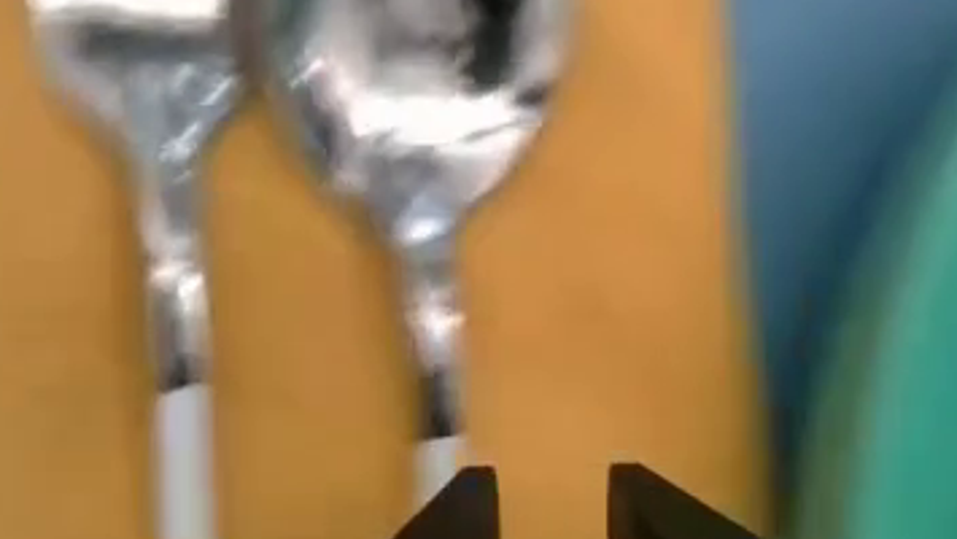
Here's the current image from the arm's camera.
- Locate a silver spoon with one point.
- [421, 33]
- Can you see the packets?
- no
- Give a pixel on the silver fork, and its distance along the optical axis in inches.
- [146, 66], 4.0 in
